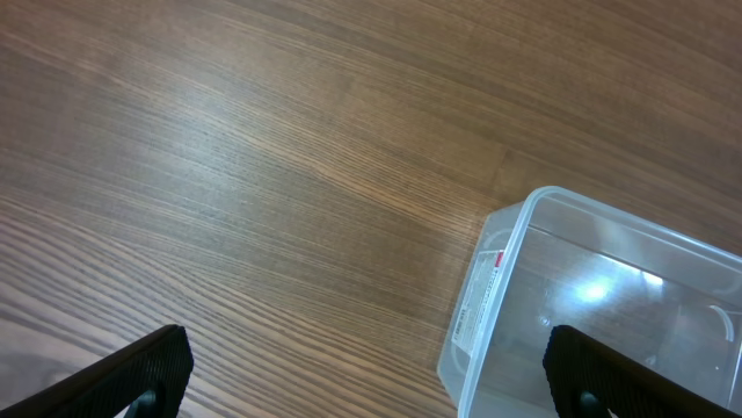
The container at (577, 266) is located 34 cm from the end effector's fingertips.
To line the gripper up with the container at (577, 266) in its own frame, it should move 20 cm to the right and 14 cm down.
